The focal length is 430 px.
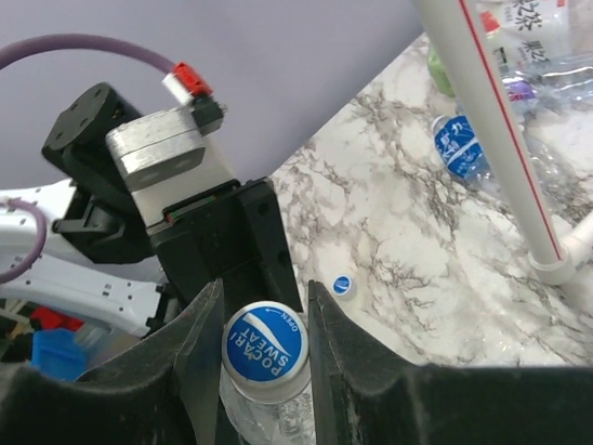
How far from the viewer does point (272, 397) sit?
0.408 ft

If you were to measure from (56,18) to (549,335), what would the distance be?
2.365 feet

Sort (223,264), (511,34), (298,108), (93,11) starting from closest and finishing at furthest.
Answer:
1. (223,264)
2. (511,34)
3. (93,11)
4. (298,108)

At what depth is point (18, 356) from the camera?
235.5cm

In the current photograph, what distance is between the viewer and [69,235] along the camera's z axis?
335 mm

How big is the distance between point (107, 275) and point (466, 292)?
1.428ft

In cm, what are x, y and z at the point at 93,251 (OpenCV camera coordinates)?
(-16.5, 2.4, 33.9)

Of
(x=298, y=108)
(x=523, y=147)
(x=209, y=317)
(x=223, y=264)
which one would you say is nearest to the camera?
(x=209, y=317)

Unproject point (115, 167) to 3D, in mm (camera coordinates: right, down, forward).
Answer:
(-118, -36, 273)

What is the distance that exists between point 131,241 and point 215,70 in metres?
0.463

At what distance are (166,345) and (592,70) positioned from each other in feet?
1.864

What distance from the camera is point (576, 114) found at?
509 millimetres

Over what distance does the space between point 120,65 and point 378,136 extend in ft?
1.368

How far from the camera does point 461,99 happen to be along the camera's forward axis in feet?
0.810

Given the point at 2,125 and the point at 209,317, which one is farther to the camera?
the point at 2,125

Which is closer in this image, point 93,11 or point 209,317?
point 209,317

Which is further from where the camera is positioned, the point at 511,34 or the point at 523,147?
the point at 511,34

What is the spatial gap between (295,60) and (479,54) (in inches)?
22.48

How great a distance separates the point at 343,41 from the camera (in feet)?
2.500

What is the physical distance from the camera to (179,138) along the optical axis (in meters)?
0.199

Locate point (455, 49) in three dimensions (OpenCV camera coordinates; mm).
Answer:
(80, -87, 216)

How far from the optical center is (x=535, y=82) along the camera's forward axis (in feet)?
1.706

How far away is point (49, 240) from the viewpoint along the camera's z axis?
358 millimetres
